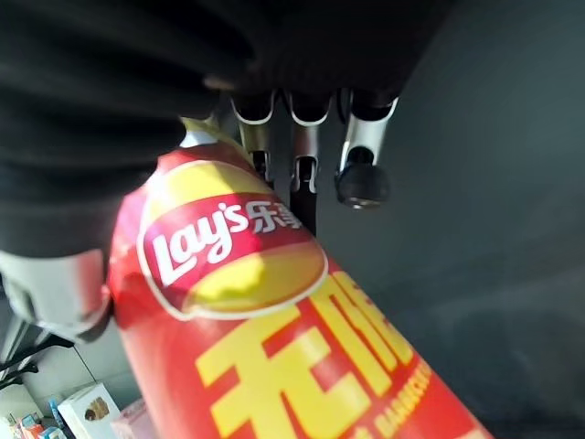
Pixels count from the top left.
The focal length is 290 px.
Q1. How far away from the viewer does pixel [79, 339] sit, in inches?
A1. about 3.3 inches

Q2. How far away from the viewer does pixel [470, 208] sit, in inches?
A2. about 12.6 inches

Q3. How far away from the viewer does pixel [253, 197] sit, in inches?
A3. about 3.6 inches

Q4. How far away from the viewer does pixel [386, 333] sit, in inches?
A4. about 2.9 inches

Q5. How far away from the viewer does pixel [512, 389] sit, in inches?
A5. about 13.8 inches

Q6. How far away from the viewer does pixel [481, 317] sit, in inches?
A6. about 14.0 inches

